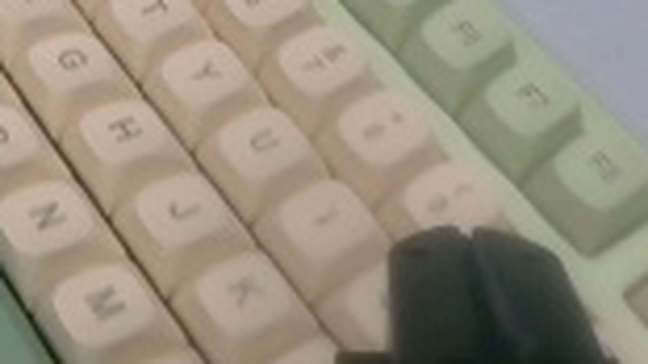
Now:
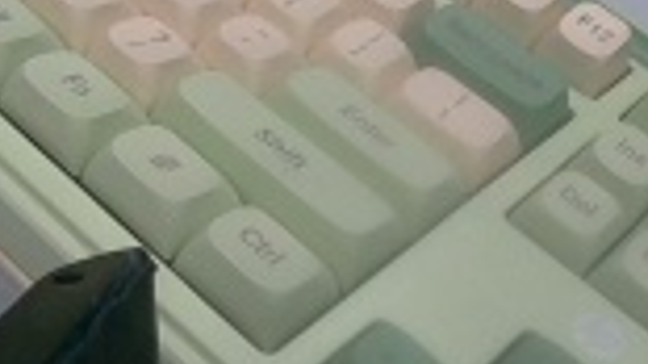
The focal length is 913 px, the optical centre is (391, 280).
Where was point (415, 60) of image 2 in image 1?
out of view
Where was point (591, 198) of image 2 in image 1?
out of view
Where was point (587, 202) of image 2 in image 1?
out of view
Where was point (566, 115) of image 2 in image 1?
out of view
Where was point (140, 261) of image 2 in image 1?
on the gripper
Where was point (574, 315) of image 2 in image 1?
out of view
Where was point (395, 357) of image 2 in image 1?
out of view
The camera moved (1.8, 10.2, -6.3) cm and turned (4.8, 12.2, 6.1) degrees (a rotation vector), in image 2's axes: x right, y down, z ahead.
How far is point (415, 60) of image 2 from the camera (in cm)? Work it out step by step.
Match in image 1: out of view, so can't triangulate
Estimated depth ≈ 19.7 cm
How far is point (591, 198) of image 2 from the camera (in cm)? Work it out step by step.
Match in image 1: out of view, so can't triangulate
Estimated depth ≈ 17.6 cm
